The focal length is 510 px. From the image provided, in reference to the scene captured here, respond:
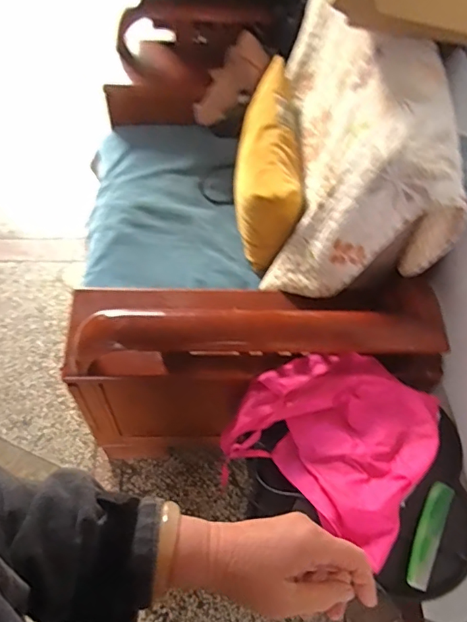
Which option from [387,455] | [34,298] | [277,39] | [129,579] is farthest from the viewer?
[34,298]

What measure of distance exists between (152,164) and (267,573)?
1.506 m

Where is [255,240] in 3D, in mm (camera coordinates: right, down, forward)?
(58, -176, 1394)

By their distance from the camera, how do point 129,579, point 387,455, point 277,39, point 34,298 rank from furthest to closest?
point 34,298, point 277,39, point 387,455, point 129,579

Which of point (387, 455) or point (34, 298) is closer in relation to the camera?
point (387, 455)

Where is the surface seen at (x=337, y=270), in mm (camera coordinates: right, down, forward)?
(220, -79, 1108)

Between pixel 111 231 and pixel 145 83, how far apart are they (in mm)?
619

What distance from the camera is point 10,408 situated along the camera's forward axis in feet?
5.485

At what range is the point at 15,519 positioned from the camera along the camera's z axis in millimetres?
326

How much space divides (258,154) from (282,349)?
543mm

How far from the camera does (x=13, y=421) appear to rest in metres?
1.648

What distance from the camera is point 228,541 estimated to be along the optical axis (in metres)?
0.363

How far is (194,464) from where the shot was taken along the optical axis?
1548 mm

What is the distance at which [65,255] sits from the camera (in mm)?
2070

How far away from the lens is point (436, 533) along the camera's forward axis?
0.931 meters

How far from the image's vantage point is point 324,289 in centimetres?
115.7

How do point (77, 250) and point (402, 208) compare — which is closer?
point (402, 208)

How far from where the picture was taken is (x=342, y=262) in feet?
3.580

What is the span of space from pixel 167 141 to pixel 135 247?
0.518 m

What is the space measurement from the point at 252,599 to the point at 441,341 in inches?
33.16

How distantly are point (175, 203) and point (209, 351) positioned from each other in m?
0.669

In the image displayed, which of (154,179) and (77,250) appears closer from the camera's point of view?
(154,179)

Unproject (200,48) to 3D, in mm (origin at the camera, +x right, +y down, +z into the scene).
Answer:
(-108, -840, 1863)
